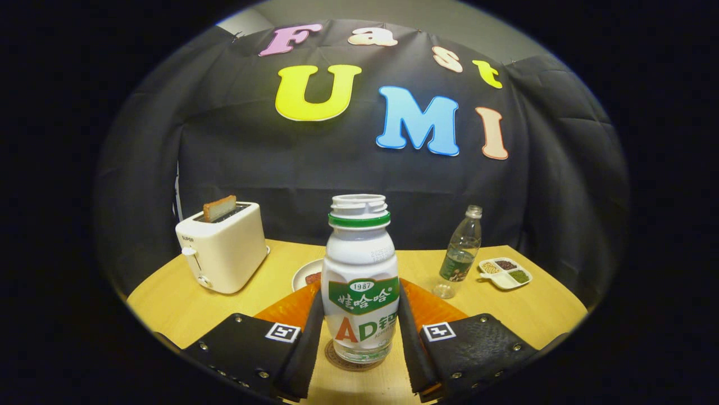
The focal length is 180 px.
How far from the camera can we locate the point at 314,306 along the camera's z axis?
0.10m

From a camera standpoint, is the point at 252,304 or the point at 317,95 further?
the point at 317,95

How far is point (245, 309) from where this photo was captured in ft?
0.82

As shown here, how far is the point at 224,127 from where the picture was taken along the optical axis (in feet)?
1.61

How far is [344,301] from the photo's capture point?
0.10 m

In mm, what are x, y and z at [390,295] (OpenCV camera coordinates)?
(16, 63, 107)

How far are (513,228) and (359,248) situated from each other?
999mm

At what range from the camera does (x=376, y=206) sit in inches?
4.14

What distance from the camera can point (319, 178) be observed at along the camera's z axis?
59.0cm

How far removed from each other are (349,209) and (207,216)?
36.4 centimetres

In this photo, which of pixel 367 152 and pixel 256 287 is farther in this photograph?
pixel 367 152

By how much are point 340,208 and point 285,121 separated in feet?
1.99

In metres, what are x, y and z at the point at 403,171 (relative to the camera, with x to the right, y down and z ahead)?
(0.132, -0.149, 0.615)

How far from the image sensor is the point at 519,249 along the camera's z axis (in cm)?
67.6

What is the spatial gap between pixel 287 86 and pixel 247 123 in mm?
216

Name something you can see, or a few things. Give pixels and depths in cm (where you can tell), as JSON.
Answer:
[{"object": "coaster", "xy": [357, 366]}, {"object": "open bottle", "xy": [360, 281], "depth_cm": 9.8}, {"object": "desk", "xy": [539, 309]}]

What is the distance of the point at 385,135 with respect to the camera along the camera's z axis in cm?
58.0
